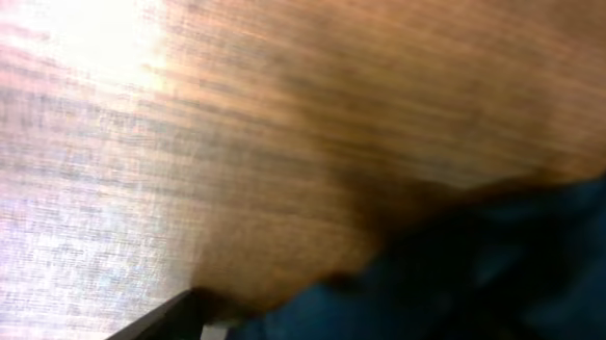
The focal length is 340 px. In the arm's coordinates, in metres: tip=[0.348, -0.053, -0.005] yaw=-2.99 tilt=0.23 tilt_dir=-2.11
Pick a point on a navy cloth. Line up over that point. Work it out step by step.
Navy cloth: pixel (569, 240)
Where the gripper would land: (327, 295)
Offset right in the image ≈ 0.080 m
Offset up in the image ≈ 0.013 m
Image right, in the arm's axes = (cos(yaw), sin(yaw)) = (cos(-2.99), sin(-2.99)) = (-0.989, -0.151)
Image up, in the arm's axes = (-sin(yaw), cos(yaw)) = (0.151, -0.989)
Move = offset right × image right + offset up × image up = 0.080 × (-0.989, -0.151) + 0.013 × (0.151, -0.989) = (-0.077, -0.025) m
Target = tip + move = (0.348, -0.053) + (-0.077, -0.025) = (0.271, -0.078) m
Length of the move = √((-0.077)² + (-0.025)²) = 0.081 m
Lined up before moving (within 0.02 m)? 0.081 ≥ 0.02, so no
